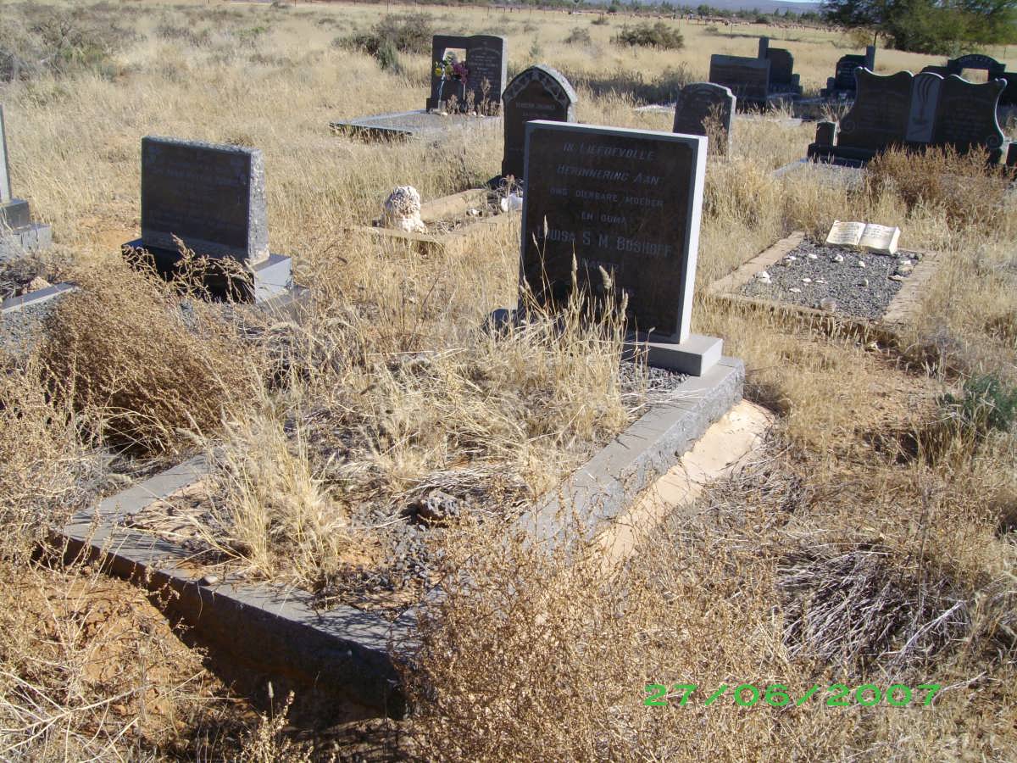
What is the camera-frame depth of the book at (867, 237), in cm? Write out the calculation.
Opposite edges: (828, 231), (898, 242)
True size across the line of sight ≈ 42.0 cm
Apparent size = sqrt((898 - 828)^2 + (242 - 231)^2) = 71 px
Focal length ≈ 1060 px
Distance from the camera = focal length * true size / apparent size = 1060 * 42.0 / 71 = 627.0 cm
